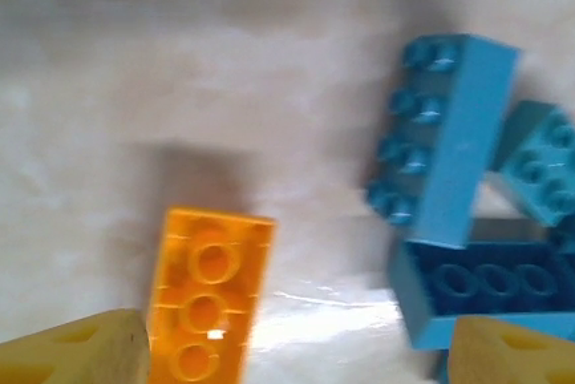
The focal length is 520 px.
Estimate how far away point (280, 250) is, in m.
0.181
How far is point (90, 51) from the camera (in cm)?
15.4
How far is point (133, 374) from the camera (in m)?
0.087
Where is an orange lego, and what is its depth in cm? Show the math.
Location: (206, 326)
Edges: (150, 305), (254, 323)
Size in pixels = √((254 - 150)² + (323 - 305)²) = 106 px
Actual size ≈ 3.2 cm
Distance = focal length × actual size / size in pixels = 520 × 3.2 / 106 = 15.7 cm
